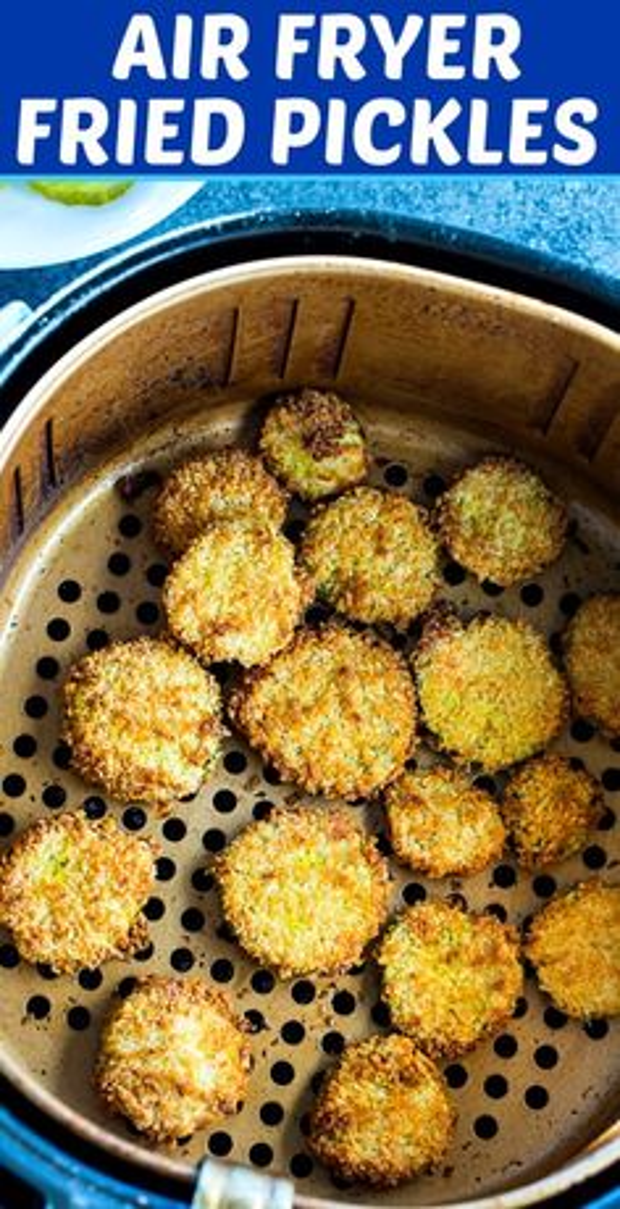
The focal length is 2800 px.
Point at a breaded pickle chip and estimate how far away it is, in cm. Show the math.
Position in the image: (332, 713)
Edges: (237, 689), (413, 731)
Apparent span = sqrt((413 - 237)^2 + (731 - 689)^2) = 181 px
Actual span ≈ 4.8 cm
Distance from the camera = focal length * actual span / apparent span = 2800 * 4.8 / 181 = 74.3 cm
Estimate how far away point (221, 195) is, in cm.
78.8
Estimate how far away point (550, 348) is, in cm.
72.1
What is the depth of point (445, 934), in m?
0.738
